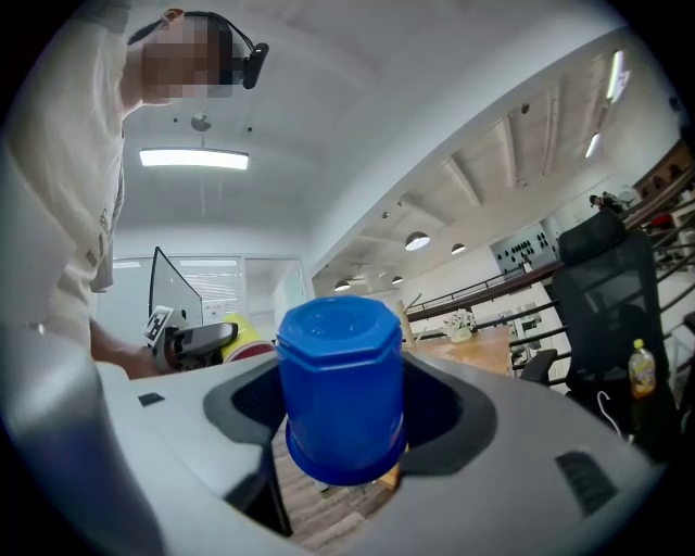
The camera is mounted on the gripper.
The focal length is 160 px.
Which is farther away in this picture, the surface at (460, 291) or the surface at (456, 358)? It's the surface at (460, 291).
distance from the surface at (452, 168) to the surface at (456, 358)? About 4.41 meters.
What is the depth value of the surface at (434, 231)? 5.89 meters or so.
Along the viewing direction, how far away is the surface at (225, 345)? The camera is 0.16 meters from the surface at (225, 345).
Calculate the distance from the surface at (225, 345) to the surface at (228, 278). Around 2.46 meters, point to point.
need distance the surface at (440, 247) to the surface at (434, 231) Estimated: 0.69 meters.
